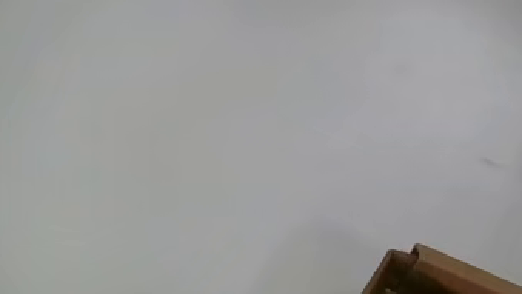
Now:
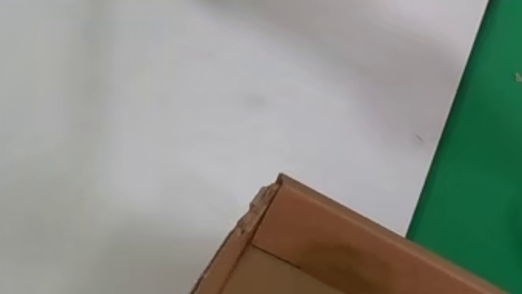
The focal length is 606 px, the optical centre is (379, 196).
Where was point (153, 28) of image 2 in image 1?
out of view
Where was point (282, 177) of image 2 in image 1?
out of view
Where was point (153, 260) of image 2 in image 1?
out of view
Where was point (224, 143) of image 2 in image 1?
out of view
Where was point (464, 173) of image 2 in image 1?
out of view
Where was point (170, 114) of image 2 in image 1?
out of view
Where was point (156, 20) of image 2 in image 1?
out of view
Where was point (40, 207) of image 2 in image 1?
out of view
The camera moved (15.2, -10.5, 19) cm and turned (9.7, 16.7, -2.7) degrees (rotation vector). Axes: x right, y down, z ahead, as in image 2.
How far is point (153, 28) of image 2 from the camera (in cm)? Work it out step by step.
Same point in image 1: out of view, so can't triangulate
Depth ≈ 34.1 cm
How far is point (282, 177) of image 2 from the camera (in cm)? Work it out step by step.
Same point in image 1: out of view, so can't triangulate
Depth ≈ 25.3 cm
